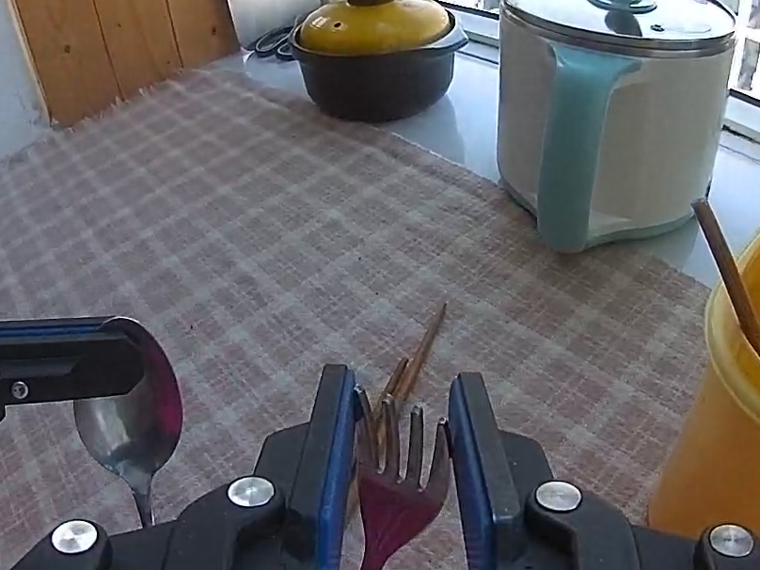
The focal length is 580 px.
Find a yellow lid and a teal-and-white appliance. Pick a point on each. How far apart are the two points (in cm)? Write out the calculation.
Yellow lid: at (376, 18), depth ≈ 50.3 cm
Teal-and-white appliance: at (611, 69), depth ≈ 29.1 cm
Offset in the image plane ≈ 17.2 cm
Depth offset = 50.3 - 29.1 = 21.2 cm
Total distance = √(offset in the image plane² + depth offset²) = √(17.2² + 21.2²) = 27.3 cm
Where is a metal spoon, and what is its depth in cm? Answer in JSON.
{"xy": [131, 434], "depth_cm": 15.9}
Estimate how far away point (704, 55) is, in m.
0.298
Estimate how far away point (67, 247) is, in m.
0.431
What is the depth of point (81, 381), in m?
0.140
